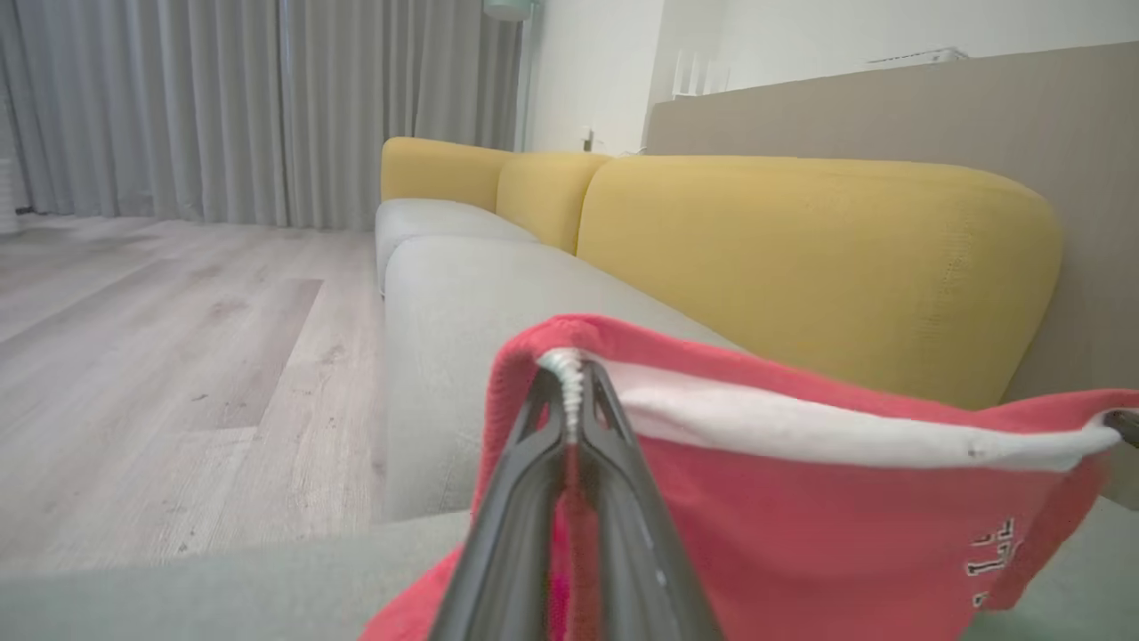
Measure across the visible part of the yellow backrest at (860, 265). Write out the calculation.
True span ≈ 112.8 cm
Opposite edges: (582, 207), (1047, 305)
Span in pixels = √((1047 - 582)² + (305 - 207)²) = 475 px
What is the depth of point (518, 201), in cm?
209.0
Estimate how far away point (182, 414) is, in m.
0.907
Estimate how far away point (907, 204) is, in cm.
57.1
